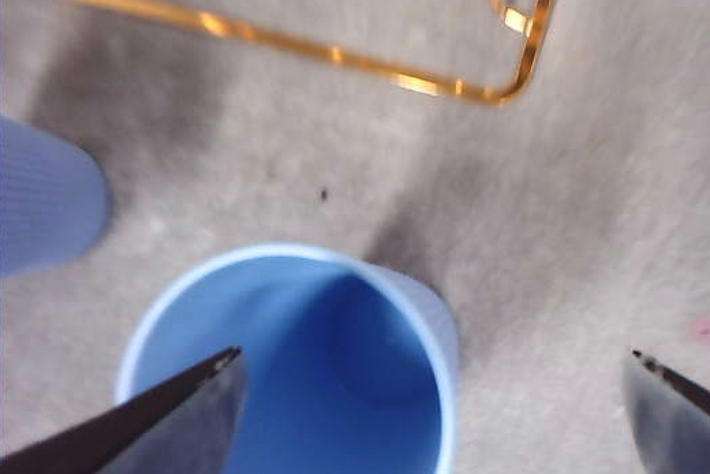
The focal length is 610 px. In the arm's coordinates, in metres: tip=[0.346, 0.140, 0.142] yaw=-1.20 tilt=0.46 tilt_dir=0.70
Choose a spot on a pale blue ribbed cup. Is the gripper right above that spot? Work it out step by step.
Pale blue ribbed cup: at (53, 191)
Where the gripper would land: (494, 339)
Error right in the image: about -0.164 m
Error up in the image: about 0.054 m
Image right, in the arm's axes = (cos(yaw), sin(yaw)) = (cos(-1.20), sin(-1.20)) = (0.362, -0.932)
Image up, in the arm's axes = (-sin(yaw), cos(yaw)) = (0.932, 0.362)
Move = error right * image right + error up * image up = -0.164 * (0.362, -0.932) + 0.054 * (0.932, 0.362) = (-0.009, 0.172) m
Goal = tip + move = (0.346, 0.140) + (-0.009, 0.172) = (0.337, 0.312) m
Length of the move = sqrt((-0.009)^2 + 0.172^2) = 0.172 m
Lined up (within 0.02 m)? 0.172 >= 0.02, so no
